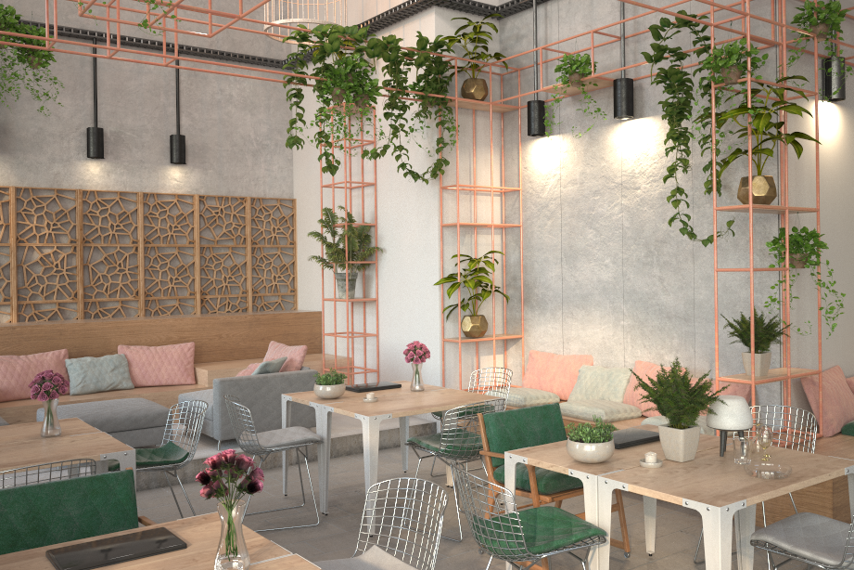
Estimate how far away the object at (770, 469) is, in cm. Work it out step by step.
Edges: (744, 469), (791, 472)
True span ~ 22.7 cm
Span in pixels = sqrt((791 - 744)**2 + (472 - 469)**2) = 47 px
Focal length ~ 820 px
Distance = focal length * true span / span in pixels = 820 * 22.7 / 47 = 396.0 cm
